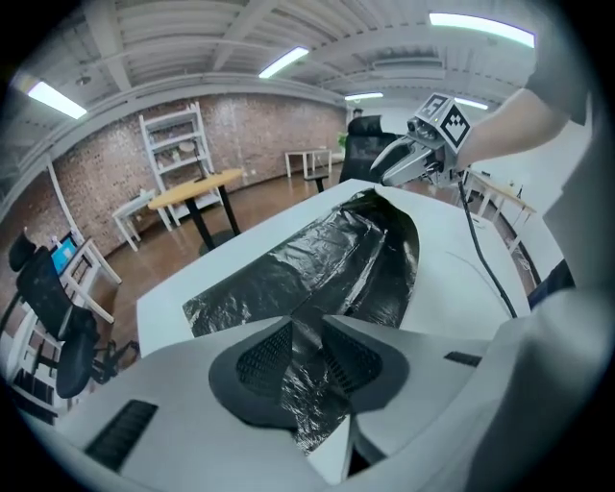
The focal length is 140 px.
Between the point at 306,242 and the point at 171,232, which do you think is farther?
the point at 171,232

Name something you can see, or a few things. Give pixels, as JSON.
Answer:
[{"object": "film", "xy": [327, 259]}]

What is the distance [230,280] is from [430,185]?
534.0 cm

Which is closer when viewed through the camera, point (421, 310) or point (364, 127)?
point (421, 310)

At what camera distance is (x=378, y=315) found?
0.523 feet

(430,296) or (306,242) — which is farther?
(306,242)

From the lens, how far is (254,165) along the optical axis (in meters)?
3.42

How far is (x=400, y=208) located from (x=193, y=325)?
542 mm

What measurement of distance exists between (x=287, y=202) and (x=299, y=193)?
0.48 meters

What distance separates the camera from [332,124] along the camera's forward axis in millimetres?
4711

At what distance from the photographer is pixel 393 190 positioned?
19.43 inches

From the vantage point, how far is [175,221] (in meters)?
2.12

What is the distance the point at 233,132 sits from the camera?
2.70 m

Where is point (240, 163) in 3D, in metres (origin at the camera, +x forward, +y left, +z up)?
(3.152, 1.557, 1.950)

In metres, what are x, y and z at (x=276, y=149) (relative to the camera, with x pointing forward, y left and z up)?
(3.660, 0.784, 2.653)

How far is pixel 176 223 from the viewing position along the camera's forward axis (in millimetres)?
2152

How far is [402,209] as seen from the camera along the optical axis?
0.38 m

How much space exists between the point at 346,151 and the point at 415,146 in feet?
3.92
